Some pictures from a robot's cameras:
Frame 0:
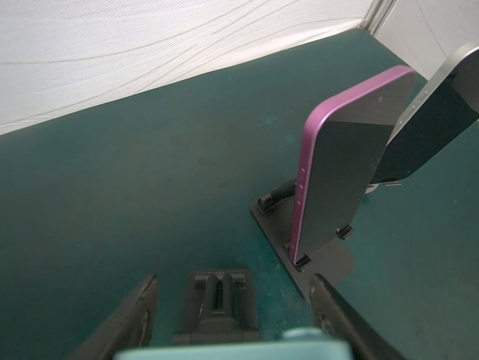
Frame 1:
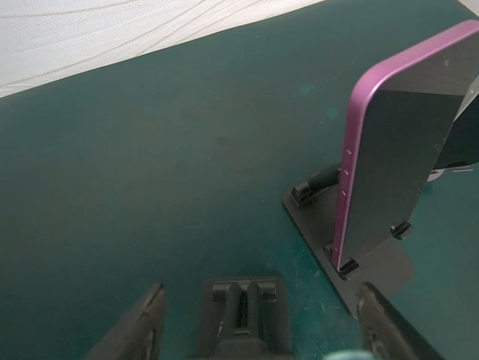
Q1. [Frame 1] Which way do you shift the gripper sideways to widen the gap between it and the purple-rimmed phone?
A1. Left.

